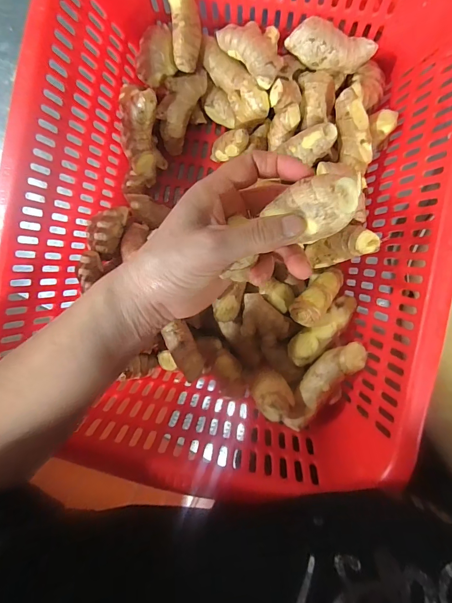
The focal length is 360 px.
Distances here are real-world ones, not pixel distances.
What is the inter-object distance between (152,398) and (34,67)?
290 mm

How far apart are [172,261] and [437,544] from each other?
8.61 inches

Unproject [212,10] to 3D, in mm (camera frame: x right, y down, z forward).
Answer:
(-12, -273, 305)

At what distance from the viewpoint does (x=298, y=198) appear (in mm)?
204

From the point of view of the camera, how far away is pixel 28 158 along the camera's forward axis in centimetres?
26.7

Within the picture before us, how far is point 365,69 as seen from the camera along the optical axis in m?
0.32

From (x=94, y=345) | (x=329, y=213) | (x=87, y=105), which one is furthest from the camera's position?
(x=87, y=105)

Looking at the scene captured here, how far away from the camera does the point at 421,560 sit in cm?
21.2

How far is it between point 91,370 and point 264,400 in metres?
0.14

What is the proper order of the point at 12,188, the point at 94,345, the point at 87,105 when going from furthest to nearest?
1. the point at 87,105
2. the point at 12,188
3. the point at 94,345

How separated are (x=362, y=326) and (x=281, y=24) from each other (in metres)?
0.29

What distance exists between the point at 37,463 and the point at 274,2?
40.7 cm

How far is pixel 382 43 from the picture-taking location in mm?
309

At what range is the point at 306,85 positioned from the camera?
309 millimetres

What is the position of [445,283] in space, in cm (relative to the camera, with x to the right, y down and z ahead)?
(15.4, -1.5, 25.1)

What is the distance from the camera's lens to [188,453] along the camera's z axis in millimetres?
296

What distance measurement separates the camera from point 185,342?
0.32m

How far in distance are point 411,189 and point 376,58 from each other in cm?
15.3

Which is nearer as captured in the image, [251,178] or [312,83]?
[251,178]

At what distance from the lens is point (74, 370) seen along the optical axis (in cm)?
22.0

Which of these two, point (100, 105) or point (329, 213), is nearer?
point (329, 213)

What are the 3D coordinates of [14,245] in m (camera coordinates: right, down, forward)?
(-0.165, -0.046, 0.278)
